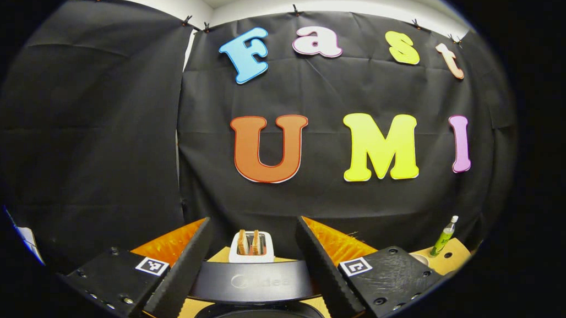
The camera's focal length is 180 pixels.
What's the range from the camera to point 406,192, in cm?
58.4

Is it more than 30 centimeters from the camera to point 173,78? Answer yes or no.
Yes.

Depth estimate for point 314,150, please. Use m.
0.650

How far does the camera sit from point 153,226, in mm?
550

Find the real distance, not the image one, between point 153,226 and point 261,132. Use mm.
664

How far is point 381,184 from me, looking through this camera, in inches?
24.0

